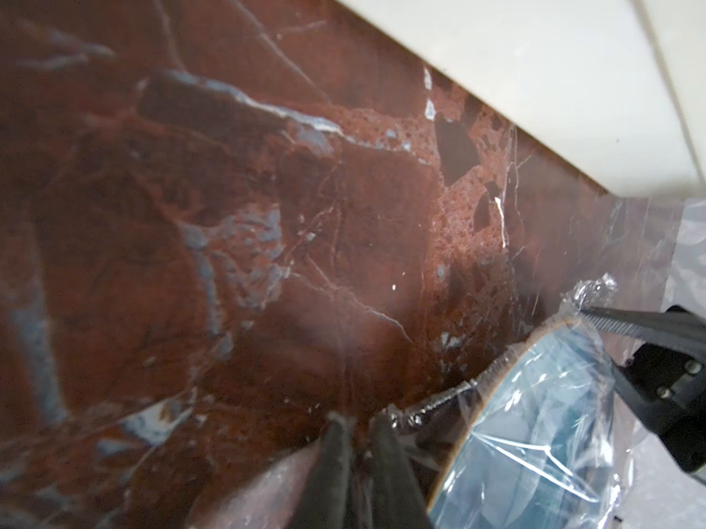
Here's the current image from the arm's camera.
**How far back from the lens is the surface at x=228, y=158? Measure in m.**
0.071 metres

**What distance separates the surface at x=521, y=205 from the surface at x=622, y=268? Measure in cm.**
24.8 centimetres

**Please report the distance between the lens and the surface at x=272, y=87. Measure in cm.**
7.5 centimetres

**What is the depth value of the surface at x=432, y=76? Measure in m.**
0.106 metres

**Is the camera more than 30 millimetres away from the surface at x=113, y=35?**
yes

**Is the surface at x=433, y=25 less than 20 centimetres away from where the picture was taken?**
yes

